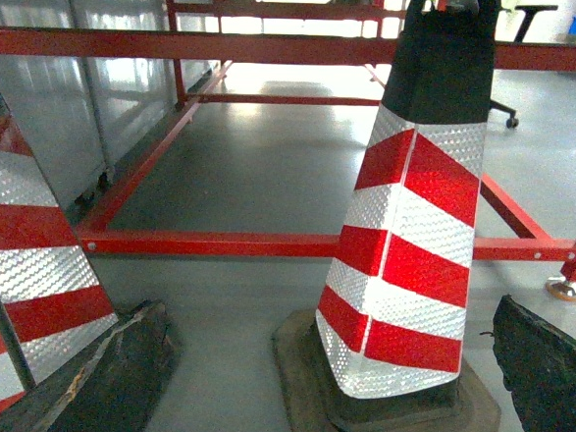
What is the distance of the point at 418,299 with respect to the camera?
54.6 cm

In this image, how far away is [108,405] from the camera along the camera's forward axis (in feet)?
0.24

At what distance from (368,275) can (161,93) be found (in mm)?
1681

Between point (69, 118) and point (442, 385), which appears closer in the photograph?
point (442, 385)

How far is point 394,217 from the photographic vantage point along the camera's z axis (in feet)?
1.61

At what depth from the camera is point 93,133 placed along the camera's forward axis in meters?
1.25

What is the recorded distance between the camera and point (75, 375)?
69 mm

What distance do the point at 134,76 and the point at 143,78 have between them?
0.09m

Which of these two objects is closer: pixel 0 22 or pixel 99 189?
pixel 0 22

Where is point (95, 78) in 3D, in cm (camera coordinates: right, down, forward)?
(-58.9, -42.4, 123.6)

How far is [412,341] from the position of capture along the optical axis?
0.57 meters

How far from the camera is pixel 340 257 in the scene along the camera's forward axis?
63.7cm

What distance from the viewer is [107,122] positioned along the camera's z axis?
4.373 feet

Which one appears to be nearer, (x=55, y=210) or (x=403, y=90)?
(x=403, y=90)

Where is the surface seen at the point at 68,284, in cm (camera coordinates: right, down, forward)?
(-31.5, 9.8, 57.0)

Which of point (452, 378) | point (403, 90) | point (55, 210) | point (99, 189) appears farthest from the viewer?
point (99, 189)

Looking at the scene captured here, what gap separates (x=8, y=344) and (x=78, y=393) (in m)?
0.55

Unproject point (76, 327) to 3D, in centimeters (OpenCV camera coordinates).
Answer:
(-31.4, 16.6, 58.7)

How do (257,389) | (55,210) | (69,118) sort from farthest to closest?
1. (69,118)
2. (257,389)
3. (55,210)

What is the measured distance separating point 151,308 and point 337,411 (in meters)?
0.63

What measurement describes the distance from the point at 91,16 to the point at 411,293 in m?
1.22

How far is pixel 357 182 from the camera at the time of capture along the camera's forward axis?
0.58 meters

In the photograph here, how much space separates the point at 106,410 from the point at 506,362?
91mm
